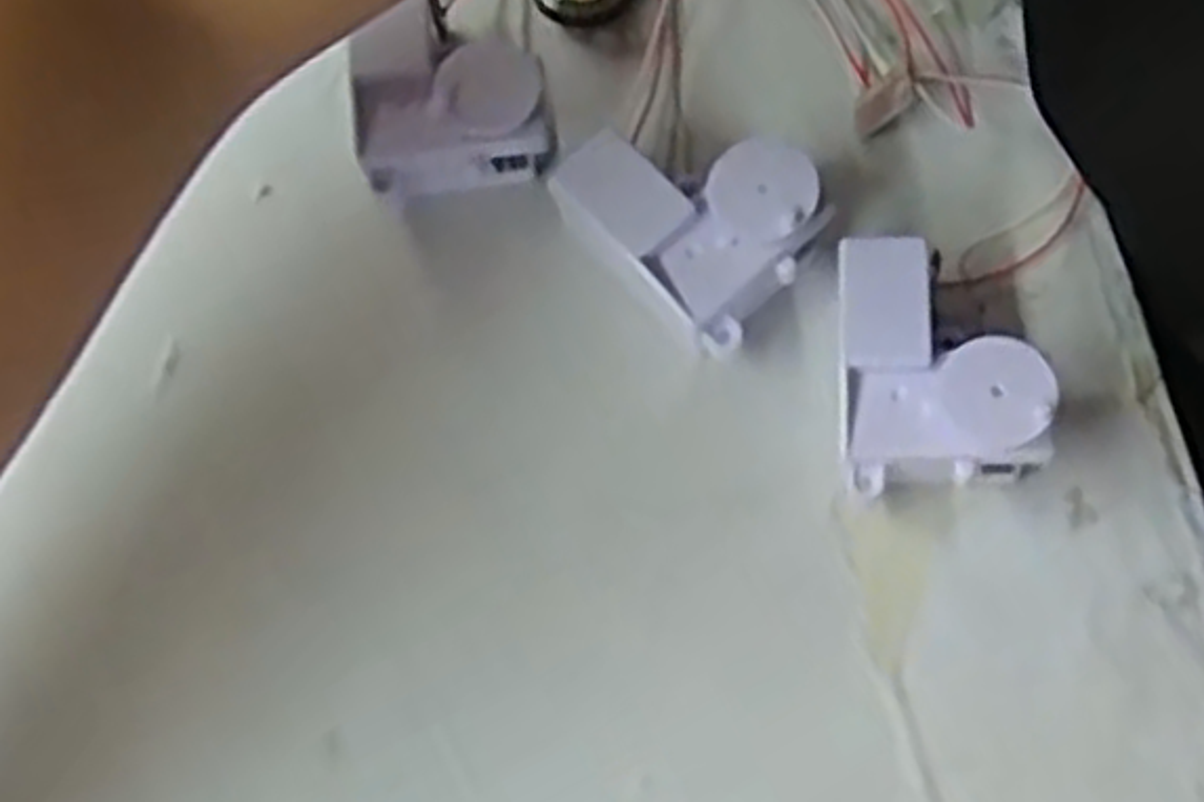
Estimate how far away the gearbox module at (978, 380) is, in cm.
29.2
